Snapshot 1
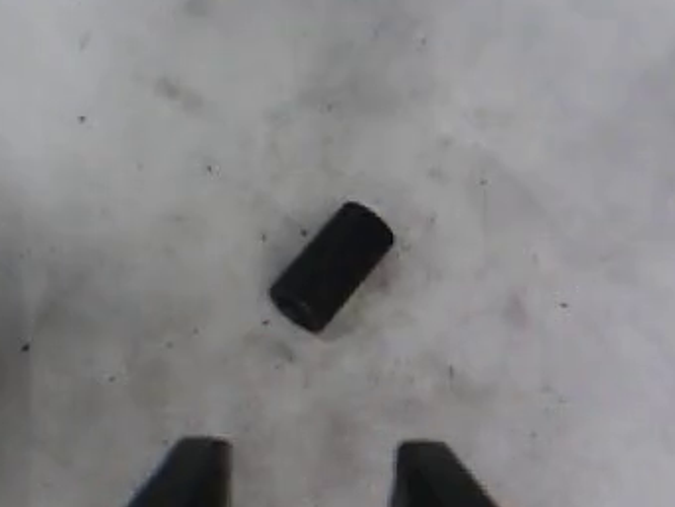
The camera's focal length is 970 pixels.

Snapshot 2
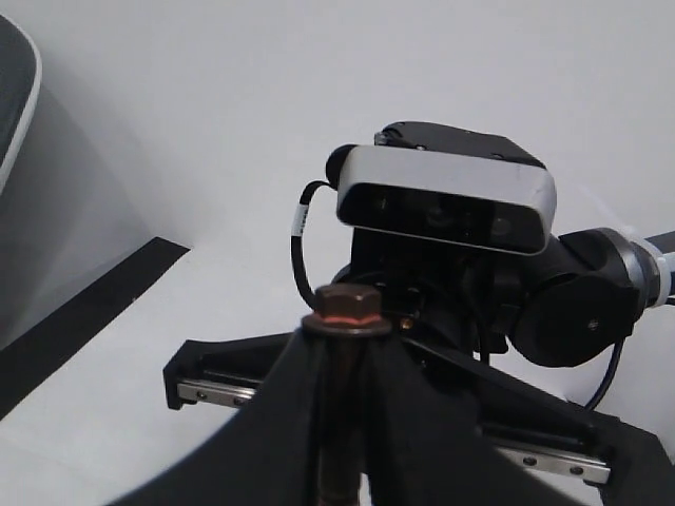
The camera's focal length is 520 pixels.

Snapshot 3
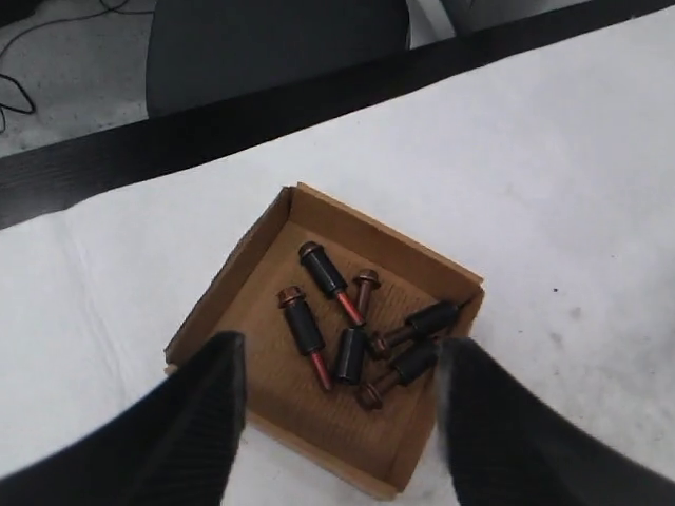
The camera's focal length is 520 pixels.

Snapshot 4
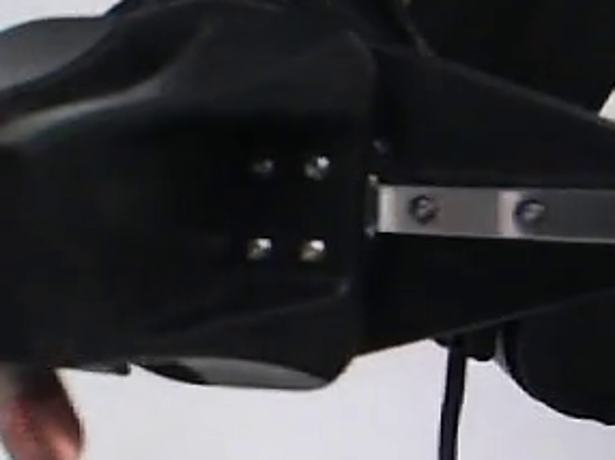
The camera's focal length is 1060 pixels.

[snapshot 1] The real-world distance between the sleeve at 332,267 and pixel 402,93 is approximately 6.3 centimetres.
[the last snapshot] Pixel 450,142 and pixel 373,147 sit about 1.4 centimetres from each other.
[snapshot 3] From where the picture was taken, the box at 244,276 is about 36.4 centimetres away.
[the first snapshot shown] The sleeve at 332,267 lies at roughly 22.9 centimetres from the camera.
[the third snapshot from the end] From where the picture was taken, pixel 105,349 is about 50.5 centimetres away.
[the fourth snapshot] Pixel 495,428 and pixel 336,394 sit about 10.6 centimetres from each other.
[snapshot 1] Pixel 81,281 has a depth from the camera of 23.5 centimetres.
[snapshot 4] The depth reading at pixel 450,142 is 15.1 centimetres.
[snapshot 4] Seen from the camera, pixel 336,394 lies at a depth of 71.9 centimetres.
